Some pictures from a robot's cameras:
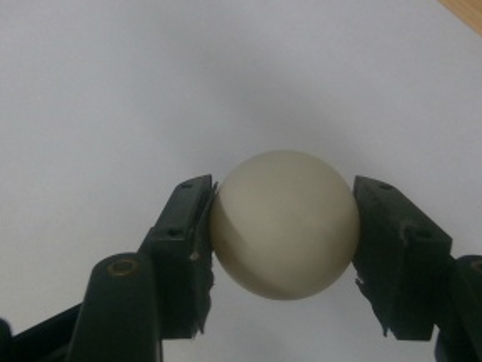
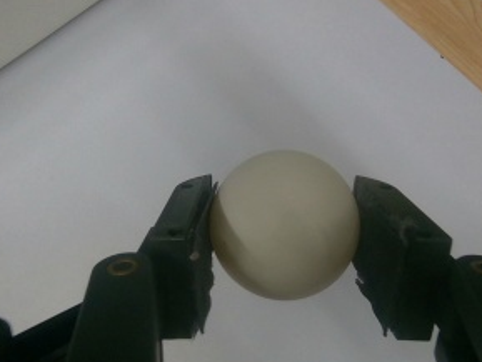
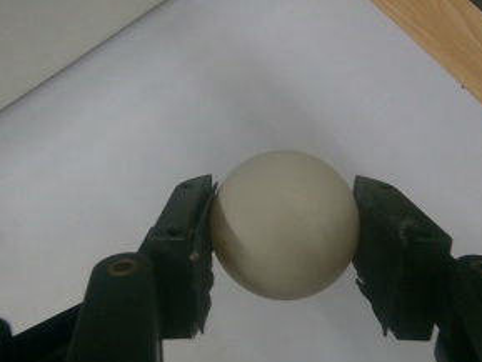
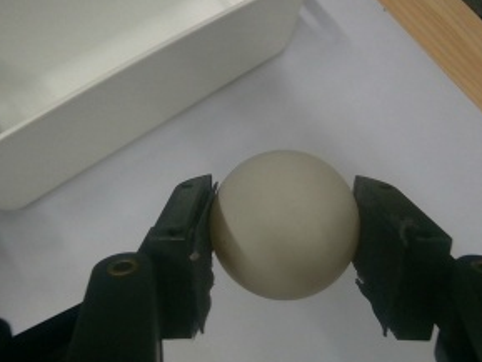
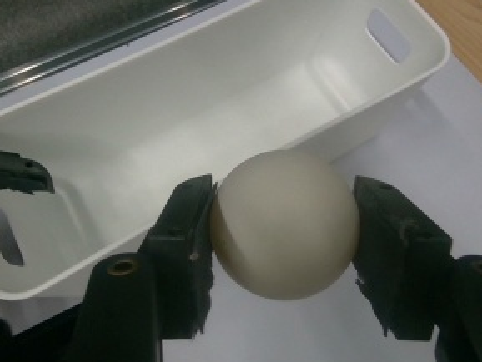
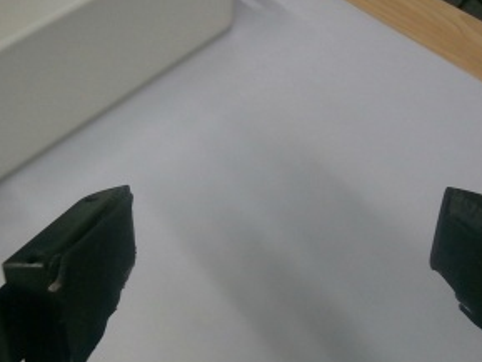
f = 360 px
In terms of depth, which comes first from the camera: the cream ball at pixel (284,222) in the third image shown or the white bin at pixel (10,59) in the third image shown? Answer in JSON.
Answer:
{"answer": "cream ball"}
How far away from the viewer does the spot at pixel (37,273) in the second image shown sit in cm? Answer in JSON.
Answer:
{"answer_cm": 23.7}
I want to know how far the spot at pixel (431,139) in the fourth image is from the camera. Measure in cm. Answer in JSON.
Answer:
{"answer_cm": 30.3}
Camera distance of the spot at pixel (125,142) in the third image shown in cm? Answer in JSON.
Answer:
{"answer_cm": 26.9}
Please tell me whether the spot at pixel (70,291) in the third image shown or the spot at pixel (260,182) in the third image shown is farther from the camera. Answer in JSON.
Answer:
{"answer": "spot at pixel (70,291) in the third image shown"}
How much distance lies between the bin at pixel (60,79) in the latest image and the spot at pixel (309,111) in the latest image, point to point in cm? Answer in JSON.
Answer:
{"answer_cm": 18.5}
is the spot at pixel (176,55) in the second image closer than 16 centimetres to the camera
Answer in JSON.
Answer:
{"answer": false}
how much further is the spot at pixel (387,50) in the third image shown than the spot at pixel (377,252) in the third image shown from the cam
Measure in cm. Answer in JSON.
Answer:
{"answer_cm": 22.0}
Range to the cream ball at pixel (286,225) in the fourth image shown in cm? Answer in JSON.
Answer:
{"answer_cm": 8.7}
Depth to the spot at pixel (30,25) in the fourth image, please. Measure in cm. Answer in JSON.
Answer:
{"answer_cm": 24.9}
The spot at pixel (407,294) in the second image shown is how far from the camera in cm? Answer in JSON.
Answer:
{"answer_cm": 7.4}
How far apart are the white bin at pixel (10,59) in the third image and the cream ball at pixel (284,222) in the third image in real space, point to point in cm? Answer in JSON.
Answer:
{"answer_cm": 23.1}
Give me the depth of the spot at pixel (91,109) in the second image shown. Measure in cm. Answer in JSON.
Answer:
{"answer_cm": 26.5}
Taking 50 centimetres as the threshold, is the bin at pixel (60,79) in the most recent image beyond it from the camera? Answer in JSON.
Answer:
{"answer": false}
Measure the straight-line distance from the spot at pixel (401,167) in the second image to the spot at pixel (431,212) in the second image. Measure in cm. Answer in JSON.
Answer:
{"answer_cm": 3.9}
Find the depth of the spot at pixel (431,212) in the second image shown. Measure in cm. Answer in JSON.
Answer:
{"answer_cm": 26.3}
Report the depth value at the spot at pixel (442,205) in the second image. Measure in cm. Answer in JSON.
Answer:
{"answer_cm": 26.5}
